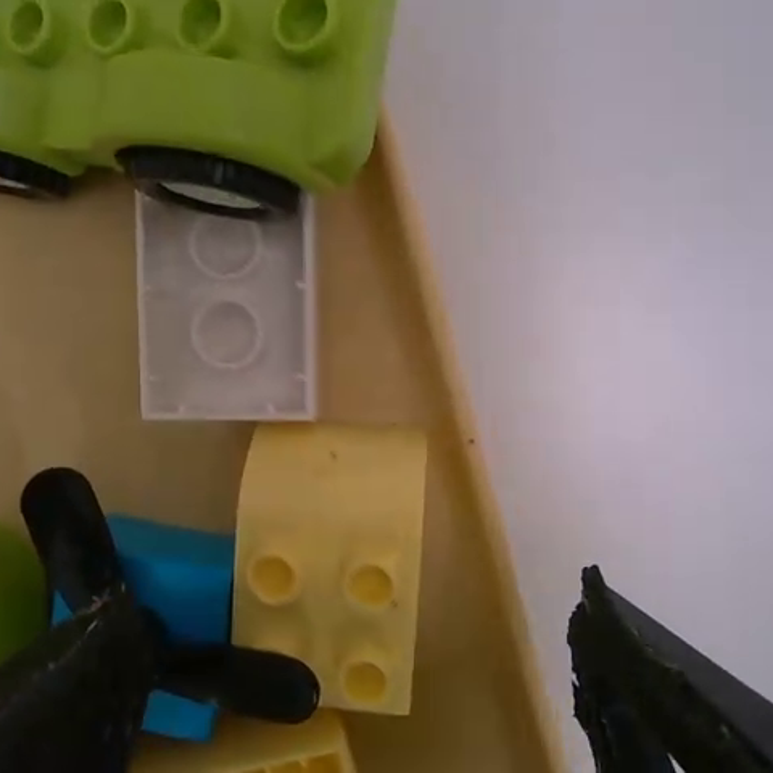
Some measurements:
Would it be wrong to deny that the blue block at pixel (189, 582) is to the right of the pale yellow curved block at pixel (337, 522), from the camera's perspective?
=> no
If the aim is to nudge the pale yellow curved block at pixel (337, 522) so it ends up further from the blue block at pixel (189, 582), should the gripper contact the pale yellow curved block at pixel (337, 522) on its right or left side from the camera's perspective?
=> left
